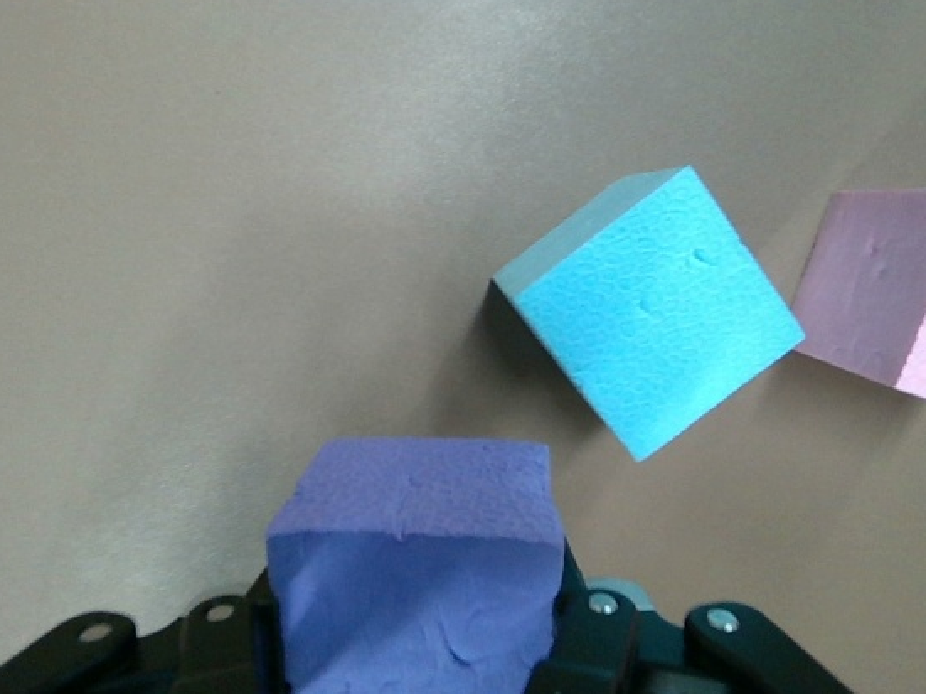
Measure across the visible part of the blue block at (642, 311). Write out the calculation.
Actual span ≈ 5.9 cm
Edge pixels: (564, 370), (739, 239)
Span in pixels = √((739 − 564)² + (370 − 239)²) = 219 px
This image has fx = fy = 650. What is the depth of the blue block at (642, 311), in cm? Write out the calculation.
Distance from the camera = focal length × actual span ÷ span in pixels = 650 × 5.9 ÷ 219 = 17.5 cm
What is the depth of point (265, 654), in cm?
11.7
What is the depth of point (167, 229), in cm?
22.4
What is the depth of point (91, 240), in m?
0.22
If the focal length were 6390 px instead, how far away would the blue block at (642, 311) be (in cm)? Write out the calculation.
Distance from the camera = focal length × actual span ÷ span in pixels = 6390 × 5.9 ÷ 219 = 172.2 cm
